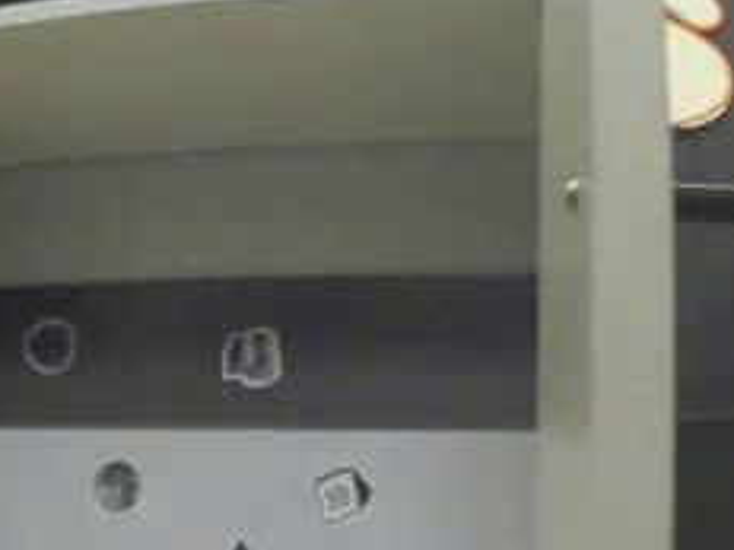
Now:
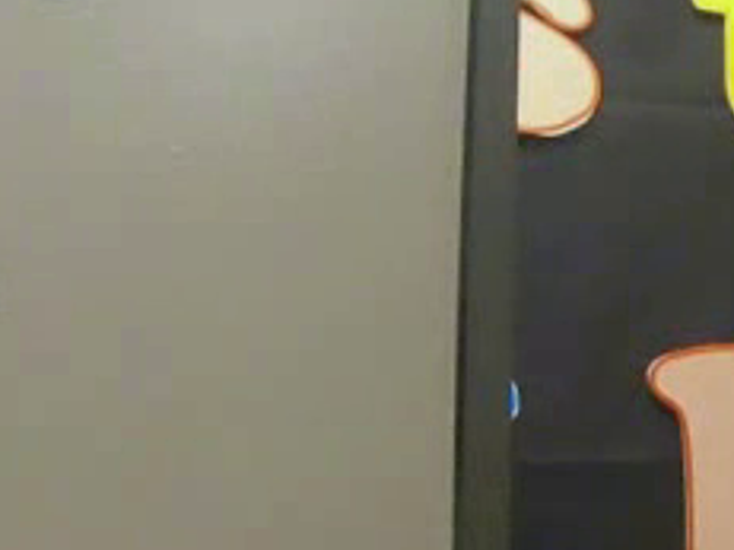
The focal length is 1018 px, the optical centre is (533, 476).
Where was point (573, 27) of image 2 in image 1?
[706, 27]
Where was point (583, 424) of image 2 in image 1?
[729, 386]
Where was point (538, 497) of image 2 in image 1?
[693, 452]
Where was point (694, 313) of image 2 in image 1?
out of view
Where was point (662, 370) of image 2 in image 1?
out of view
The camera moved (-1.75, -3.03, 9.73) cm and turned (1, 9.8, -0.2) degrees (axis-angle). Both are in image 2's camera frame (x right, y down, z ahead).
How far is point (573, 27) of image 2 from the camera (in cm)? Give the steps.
Match in image 1: (706, 27)
Lens distortion: too large to triangulate
Depth by eye ≈ 94.1 cm
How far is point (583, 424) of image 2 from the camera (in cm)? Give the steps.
Match in image 1: (729, 386)
Lens distortion: too large to triangulate
Depth by eye ≈ 90.5 cm
